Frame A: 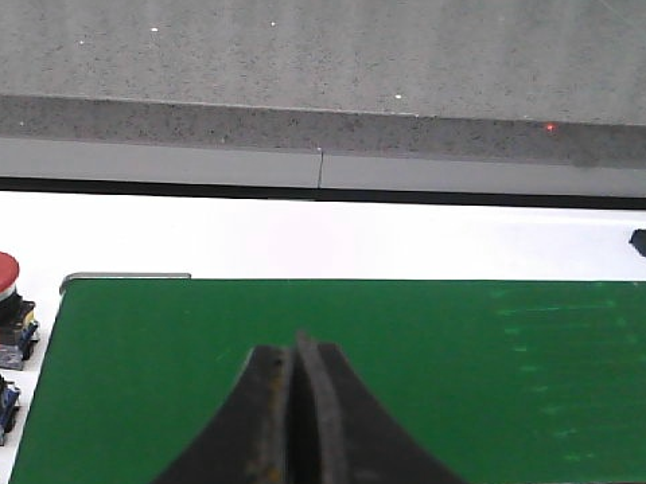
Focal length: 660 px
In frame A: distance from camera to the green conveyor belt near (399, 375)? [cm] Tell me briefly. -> The depth is 37.4 cm.
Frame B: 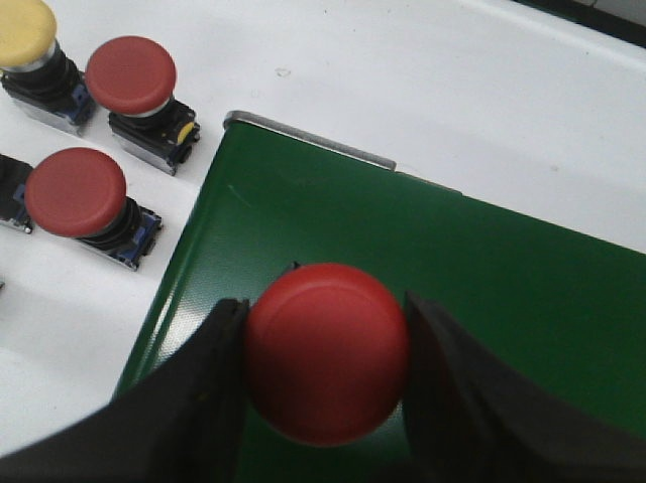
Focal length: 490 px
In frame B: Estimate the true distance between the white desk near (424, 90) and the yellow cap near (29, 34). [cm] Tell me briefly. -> They're about 22.0 cm apart.
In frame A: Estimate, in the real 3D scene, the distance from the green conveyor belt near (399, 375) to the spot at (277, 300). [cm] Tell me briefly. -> Around 8.8 cm, point to point.
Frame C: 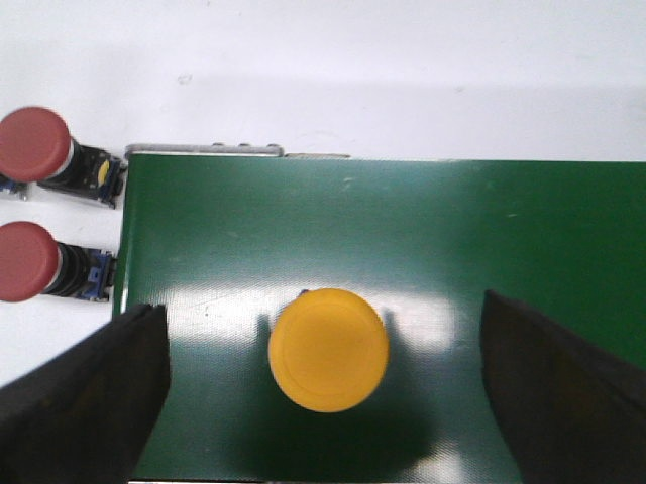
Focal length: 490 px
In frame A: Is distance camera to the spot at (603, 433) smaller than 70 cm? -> Yes
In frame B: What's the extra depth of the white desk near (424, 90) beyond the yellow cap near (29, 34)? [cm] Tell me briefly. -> Just about 10.3 cm.
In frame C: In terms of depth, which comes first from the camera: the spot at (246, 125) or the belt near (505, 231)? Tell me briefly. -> Going with the belt near (505, 231).
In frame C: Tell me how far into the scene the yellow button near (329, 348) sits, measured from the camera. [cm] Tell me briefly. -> 14.8 cm or so.
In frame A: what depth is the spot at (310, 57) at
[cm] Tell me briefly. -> About 64.0 cm from the camera.
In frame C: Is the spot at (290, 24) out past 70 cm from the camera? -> No
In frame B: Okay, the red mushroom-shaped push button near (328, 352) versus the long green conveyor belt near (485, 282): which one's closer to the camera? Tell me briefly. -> The red mushroom-shaped push button is the nearer one.
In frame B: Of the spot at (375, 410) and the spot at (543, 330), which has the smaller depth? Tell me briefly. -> Closer: the spot at (375, 410)
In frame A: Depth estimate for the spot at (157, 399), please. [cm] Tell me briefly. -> The spot at (157, 399) sits about 34.4 cm away.
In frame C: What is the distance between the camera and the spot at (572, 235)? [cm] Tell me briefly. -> Close to 23.6 cm.
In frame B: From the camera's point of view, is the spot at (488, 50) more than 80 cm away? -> No
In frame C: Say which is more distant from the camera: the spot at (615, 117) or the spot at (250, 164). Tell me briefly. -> The spot at (615, 117) is deeper.
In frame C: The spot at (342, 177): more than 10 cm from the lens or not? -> Yes
